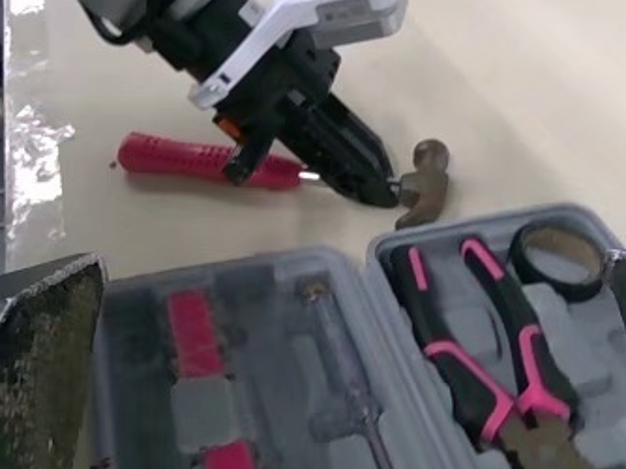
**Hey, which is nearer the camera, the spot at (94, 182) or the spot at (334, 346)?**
spot at (334, 346)

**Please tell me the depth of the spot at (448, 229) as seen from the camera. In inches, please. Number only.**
13.3

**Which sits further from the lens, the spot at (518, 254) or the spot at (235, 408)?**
spot at (518, 254)

